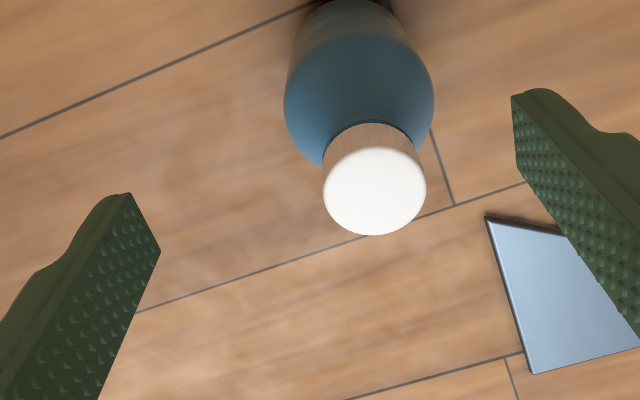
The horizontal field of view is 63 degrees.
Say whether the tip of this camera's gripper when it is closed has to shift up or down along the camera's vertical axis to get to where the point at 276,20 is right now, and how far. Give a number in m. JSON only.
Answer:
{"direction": "up", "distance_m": 0.077}

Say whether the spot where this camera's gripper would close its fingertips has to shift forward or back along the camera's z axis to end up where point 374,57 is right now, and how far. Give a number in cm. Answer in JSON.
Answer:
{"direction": "forward", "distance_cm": 2.6}

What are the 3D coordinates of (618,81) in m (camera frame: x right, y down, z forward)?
(0.147, -0.058, 0.259)

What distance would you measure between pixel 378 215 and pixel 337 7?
4.47 inches

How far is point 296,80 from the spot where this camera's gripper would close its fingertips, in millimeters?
51

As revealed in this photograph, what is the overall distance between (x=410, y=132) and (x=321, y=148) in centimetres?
2.9

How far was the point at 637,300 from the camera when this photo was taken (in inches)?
3.36

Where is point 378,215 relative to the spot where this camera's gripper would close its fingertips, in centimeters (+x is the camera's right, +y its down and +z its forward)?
(1.6, 1.0, -0.3)

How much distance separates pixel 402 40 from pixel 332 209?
77 mm

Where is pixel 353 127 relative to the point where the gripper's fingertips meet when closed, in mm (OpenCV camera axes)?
(9, -15, 1)

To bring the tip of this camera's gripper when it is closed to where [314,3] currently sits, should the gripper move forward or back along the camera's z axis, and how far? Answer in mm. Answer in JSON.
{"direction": "forward", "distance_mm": 93}

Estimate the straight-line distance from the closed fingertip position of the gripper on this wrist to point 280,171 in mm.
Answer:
139

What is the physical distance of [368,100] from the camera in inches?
6.41

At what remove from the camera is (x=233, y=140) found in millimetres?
274

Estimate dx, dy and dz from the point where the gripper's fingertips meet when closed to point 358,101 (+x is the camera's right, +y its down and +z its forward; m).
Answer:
(0.012, -0.025, 0.017)

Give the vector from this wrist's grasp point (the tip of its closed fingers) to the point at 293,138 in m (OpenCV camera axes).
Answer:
(-0.010, -0.017, 0.046)

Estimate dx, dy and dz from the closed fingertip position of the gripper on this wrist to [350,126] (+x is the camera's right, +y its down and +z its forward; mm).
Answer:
(8, -15, 3)

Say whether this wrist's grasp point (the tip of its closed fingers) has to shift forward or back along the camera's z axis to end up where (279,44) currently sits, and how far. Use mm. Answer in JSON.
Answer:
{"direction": "forward", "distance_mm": 102}

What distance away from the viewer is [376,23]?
19.3cm

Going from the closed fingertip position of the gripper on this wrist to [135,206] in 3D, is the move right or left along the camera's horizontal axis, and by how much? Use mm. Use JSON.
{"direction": "left", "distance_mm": 53}
